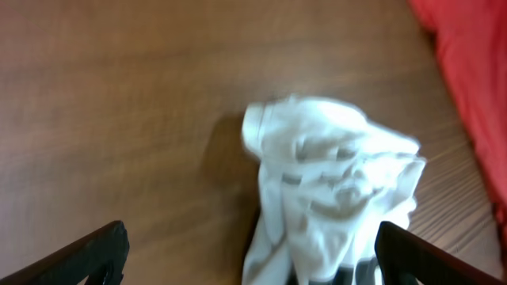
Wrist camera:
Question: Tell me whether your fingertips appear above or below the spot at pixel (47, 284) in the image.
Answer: Above.

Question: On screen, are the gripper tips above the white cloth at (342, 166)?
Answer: No.

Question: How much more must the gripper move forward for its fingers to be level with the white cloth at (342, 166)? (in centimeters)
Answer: 9.7 centimeters.

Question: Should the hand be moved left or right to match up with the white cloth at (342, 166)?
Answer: Right.

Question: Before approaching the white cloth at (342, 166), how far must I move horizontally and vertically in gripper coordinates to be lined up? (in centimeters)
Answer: Right by 6.8 centimeters, down by 3.0 centimeters.

